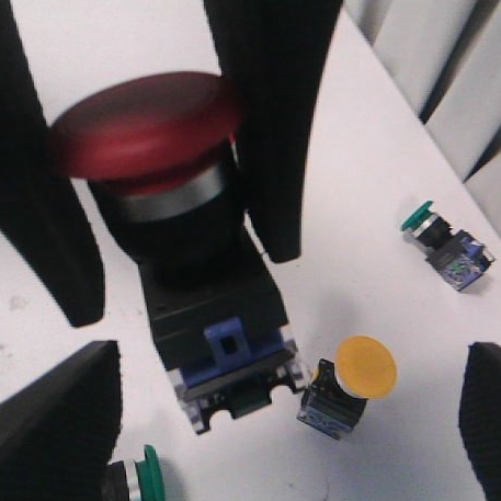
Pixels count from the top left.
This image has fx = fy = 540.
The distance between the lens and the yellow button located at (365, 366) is three hundred twenty-three millimetres.
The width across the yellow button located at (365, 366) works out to thirty-eight millimetres.
